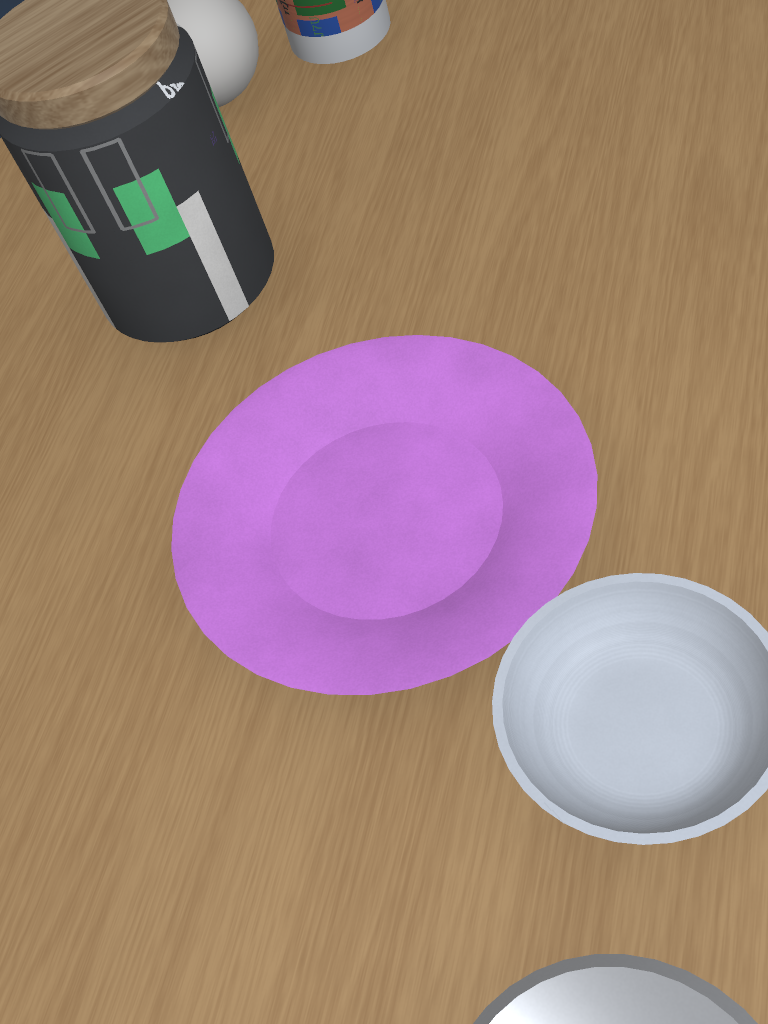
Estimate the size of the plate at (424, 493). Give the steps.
Real size ~ 14.6 cm
Edge pixels: (190, 612), (578, 417)
Apparent size = sqrt((578 - 190)**2 + (612 - 417)**2) = 434 px
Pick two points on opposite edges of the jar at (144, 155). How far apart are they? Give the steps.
Real size ~ 7.4 cm
Edge pixels: (37, 198), (225, 124)
Apparent size = sqrt((225 - 37)**2 + (198 - 124)**2) = 202 px
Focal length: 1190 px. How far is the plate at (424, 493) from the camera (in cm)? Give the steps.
Depth = focal length * real size / apparent size = 1190 * 14.6 / 434 = 40.0 cm
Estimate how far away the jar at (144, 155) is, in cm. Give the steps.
Depth = focal length * real size / apparent size = 1190 * 7.4 / 202 = 43.6 cm
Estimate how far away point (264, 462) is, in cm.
43.2
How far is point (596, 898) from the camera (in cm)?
32.9
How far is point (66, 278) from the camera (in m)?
0.531
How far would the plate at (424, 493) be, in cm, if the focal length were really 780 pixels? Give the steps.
Depth = focal length * real size / apparent size = 780 * 14.6 / 434 = 26.2 cm
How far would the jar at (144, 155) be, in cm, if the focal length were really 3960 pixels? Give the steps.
Depth = focal length * real size / apparent size = 3960 * 7.4 / 202 = 145.1 cm
